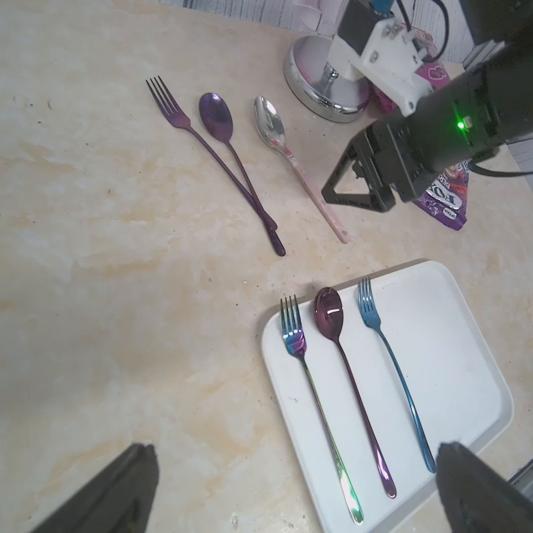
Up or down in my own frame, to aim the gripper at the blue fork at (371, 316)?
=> down
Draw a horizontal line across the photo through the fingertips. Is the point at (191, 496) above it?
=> no
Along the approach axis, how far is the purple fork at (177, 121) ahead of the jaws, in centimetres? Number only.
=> 31
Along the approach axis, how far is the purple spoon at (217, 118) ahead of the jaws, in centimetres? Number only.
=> 33
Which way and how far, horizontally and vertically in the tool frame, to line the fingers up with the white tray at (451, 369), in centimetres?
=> 21 to the right, then 18 down
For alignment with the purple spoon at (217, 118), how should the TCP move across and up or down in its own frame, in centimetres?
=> 8 to the left, then 8 up
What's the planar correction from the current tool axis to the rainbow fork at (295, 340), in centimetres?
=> 1 to the right, then 10 down
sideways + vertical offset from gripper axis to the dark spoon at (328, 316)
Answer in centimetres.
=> 5 to the right, then 9 down
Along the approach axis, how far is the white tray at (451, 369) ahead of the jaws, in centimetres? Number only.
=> 22
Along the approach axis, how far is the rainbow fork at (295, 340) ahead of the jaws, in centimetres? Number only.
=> 18
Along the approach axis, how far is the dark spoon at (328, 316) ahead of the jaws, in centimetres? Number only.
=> 20
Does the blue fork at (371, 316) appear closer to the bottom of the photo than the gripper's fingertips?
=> no
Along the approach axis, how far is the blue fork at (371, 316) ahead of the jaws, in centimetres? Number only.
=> 23
